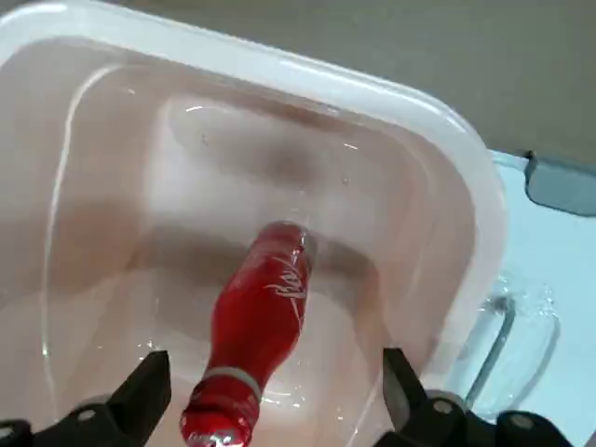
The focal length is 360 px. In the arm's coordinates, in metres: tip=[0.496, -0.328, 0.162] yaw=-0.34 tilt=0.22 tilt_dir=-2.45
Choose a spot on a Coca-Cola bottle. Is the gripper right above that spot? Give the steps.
Coca-Cola bottle: at (258, 307)
Where the gripper would land: (295, 290)
Offset right in the image ≈ -0.017 m
Offset up in the image ≈ 0.001 m
Image right, in the arm's axes = (cos(yaw), sin(yaw)) = (cos(-0.34), sin(-0.34)) = (0.943, -0.333)
Image up, in the arm's axes = (-sin(yaw), cos(yaw)) = (0.333, 0.943)
Move = offset right × image right + offset up × image up = -0.017 × (0.943, -0.333) + 0.001 × (0.333, 0.943) = (-0.016, 0.007) m
New position = tip + move = (0.496, -0.328) + (-0.016, 0.007) = (0.480, -0.321) m
Length of the move = √((-0.016)² + 0.007²) = 0.017 m
Lined up (within 0.02 m)? 0.017 < 0.02, so yes
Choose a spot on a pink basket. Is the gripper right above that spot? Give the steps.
Pink basket: at (279, 61)
Where the gripper would land: (295, 290)
Offset right in the image ≈ 0.000 m
Offset up in the image ≈ 0.116 m
Image right, in the arm's axes = (cos(yaw), sin(yaw)) = (cos(-0.34), sin(-0.34)) = (0.943, -0.333)
Image up, in the arm's axes = (-sin(yaw), cos(yaw)) = (0.333, 0.943)
Move = offset right × image right + offset up × image up = 0.000 × (0.943, -0.333) + 0.116 × (0.333, 0.943) = (0.039, 0.109) m
New position = tip + move = (0.496, -0.328) + (0.039, 0.109) = (0.535, -0.219) m
Length of the move = √(0.039² + 0.109²) = 0.116 m
Lined up (within 0.02 m)? 0.116 ≥ 0.02, so no
